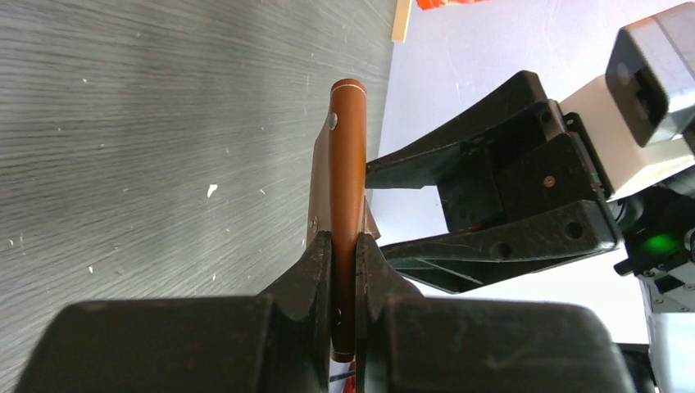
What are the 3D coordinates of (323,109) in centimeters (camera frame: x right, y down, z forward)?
(-2.5, -9.5, 37.7)

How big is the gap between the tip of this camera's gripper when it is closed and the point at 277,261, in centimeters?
20.2

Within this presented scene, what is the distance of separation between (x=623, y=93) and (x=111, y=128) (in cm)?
22.4

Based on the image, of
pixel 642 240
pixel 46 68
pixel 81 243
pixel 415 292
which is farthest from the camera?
pixel 642 240

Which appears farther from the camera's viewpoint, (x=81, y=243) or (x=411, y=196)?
(x=411, y=196)

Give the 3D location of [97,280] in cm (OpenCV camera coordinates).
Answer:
(-11.0, 3.6, 15.5)

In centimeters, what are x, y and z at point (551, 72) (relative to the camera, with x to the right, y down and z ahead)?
(34.8, -21.6, 59.8)

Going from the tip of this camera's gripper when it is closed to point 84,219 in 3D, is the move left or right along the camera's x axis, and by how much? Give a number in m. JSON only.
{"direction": "left", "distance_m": 0.105}

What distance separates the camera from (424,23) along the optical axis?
63.5 cm

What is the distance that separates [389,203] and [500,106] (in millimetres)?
568

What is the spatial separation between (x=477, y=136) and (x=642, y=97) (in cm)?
7.2

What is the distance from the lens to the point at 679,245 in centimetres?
22.3

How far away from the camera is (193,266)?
217 millimetres

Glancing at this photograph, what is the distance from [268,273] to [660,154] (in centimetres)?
28.3

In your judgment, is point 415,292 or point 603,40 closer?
point 415,292

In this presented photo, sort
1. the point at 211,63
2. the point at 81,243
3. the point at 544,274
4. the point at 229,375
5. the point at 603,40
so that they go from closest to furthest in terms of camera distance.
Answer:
1. the point at 229,375
2. the point at 81,243
3. the point at 211,63
4. the point at 603,40
5. the point at 544,274

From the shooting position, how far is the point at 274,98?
274 mm

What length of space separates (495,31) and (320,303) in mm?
668

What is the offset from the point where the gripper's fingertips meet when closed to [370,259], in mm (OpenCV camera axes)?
(9, 1, -40)

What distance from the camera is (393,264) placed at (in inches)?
7.84

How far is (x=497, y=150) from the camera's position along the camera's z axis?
210mm

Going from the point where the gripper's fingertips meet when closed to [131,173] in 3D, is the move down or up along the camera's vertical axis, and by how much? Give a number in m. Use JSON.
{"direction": "up", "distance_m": 0.030}

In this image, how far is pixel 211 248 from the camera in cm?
23.1

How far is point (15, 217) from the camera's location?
0.12m

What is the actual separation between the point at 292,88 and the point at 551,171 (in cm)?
20.8

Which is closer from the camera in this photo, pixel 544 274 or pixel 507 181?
pixel 507 181

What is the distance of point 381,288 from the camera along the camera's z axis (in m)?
0.09
